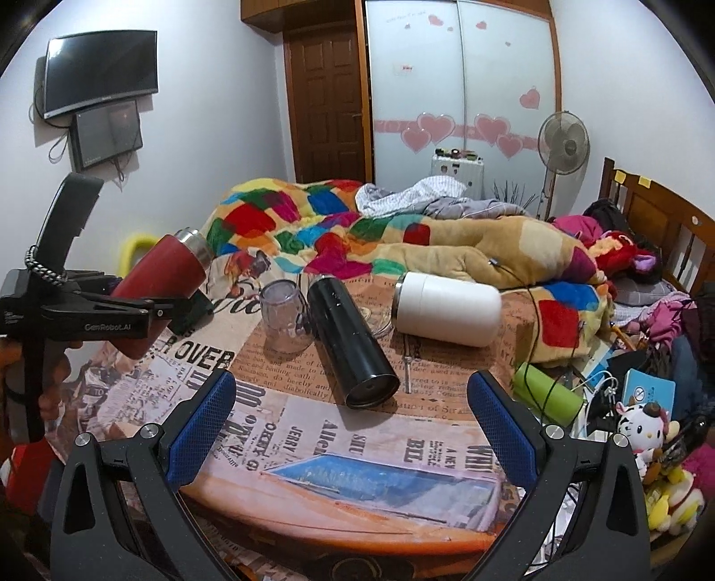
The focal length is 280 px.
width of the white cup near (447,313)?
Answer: 81 mm
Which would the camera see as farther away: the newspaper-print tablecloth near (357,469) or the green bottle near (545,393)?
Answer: The green bottle
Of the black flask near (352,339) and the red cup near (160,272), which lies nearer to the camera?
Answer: The red cup
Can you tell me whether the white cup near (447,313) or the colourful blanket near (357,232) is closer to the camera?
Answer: The white cup
